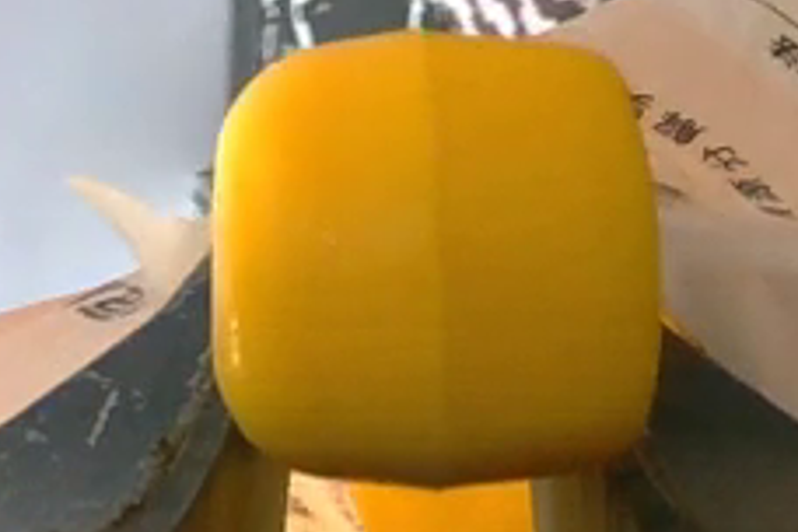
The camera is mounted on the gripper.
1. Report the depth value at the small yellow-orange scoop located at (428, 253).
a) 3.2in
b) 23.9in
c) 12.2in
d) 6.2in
a
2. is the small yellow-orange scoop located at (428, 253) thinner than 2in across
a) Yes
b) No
a
